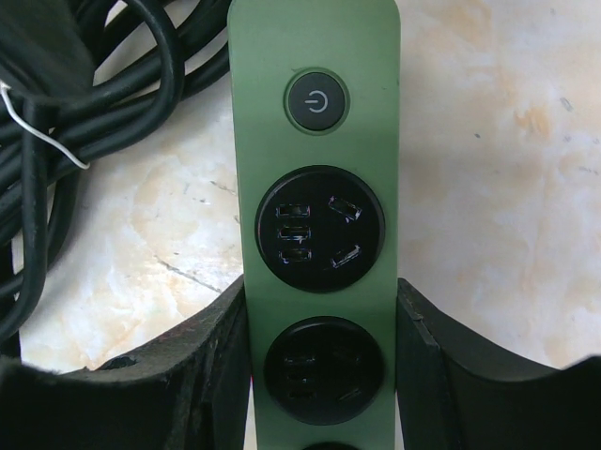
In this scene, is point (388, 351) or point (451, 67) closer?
point (388, 351)

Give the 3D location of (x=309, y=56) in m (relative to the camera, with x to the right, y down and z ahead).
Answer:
(0.003, -0.043, 0.104)

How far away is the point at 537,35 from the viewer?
14.5 cm

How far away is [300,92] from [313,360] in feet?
0.243

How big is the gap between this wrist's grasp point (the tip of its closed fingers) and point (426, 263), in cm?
4.5

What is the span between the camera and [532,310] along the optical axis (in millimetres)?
163

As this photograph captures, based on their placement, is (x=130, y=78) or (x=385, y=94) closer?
(x=385, y=94)

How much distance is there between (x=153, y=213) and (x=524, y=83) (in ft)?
0.510

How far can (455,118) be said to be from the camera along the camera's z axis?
15.3cm

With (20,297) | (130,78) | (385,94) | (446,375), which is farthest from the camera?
(20,297)

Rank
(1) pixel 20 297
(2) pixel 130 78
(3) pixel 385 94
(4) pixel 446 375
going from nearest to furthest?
(4) pixel 446 375, (3) pixel 385 94, (2) pixel 130 78, (1) pixel 20 297

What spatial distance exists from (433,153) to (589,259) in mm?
80

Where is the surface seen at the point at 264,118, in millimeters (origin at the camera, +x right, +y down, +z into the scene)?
(-9, -28, 108)

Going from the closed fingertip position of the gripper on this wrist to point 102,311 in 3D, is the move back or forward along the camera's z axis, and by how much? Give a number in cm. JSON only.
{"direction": "forward", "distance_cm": 3.1}

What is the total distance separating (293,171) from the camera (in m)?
0.110

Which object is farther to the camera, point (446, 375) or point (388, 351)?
point (388, 351)

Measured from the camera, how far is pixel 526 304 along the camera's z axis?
0.163 metres

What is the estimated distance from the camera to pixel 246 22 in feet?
0.342

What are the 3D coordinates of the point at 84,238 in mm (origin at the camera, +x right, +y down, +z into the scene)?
(-88, 6, 175)

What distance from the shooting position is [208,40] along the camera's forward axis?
0.149 meters

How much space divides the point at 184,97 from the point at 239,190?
6.0cm

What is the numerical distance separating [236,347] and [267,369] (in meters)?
0.026

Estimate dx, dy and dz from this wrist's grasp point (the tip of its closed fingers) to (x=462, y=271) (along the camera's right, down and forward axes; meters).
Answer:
(0.057, -0.002, 0.015)

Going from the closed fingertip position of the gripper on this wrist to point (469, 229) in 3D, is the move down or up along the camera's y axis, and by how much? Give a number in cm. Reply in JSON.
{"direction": "up", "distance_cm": 2.0}

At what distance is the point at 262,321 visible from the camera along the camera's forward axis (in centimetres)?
11.8

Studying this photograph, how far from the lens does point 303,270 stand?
0.112 meters

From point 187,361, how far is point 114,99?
4.32 inches
